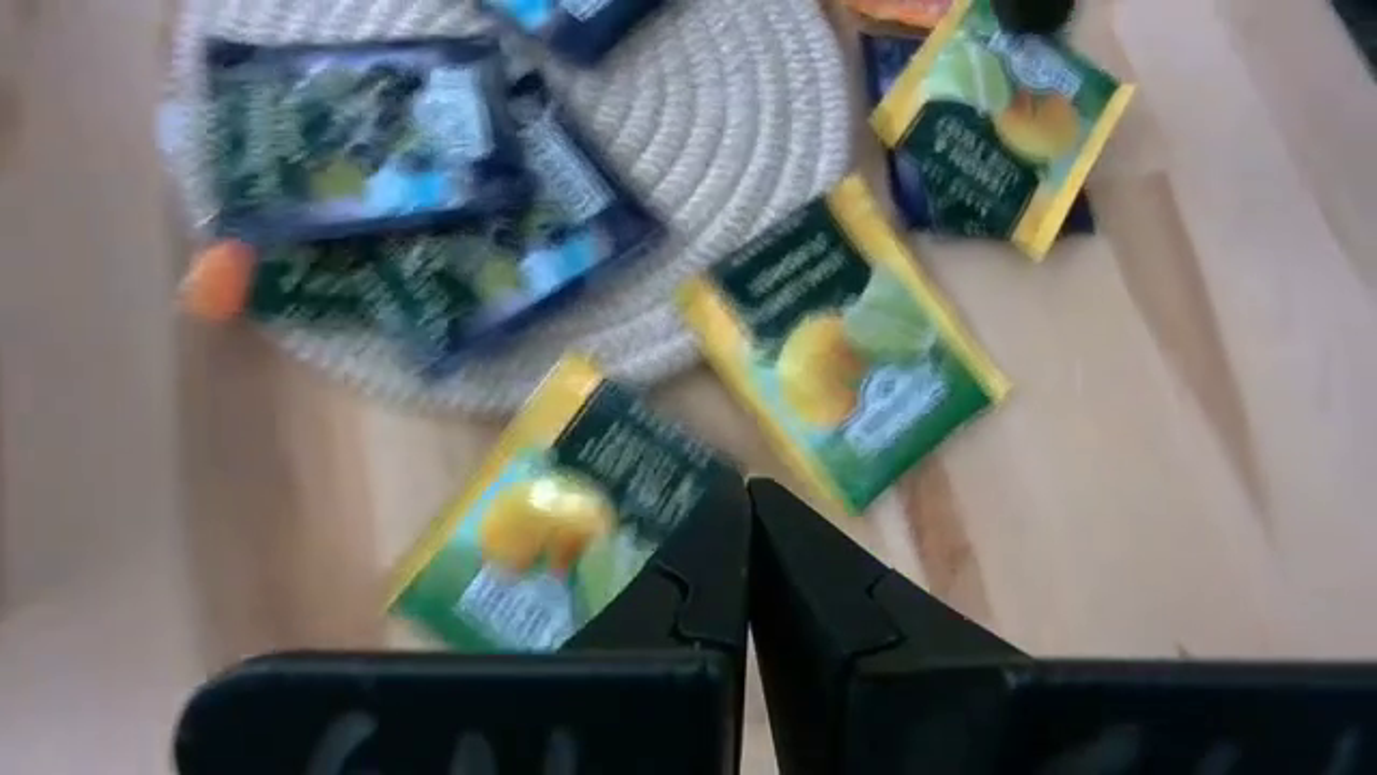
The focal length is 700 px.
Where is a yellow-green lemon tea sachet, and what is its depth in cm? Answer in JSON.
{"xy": [840, 345], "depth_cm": 19.1}
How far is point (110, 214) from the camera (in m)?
0.186
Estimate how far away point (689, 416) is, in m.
0.186
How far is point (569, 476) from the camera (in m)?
0.173
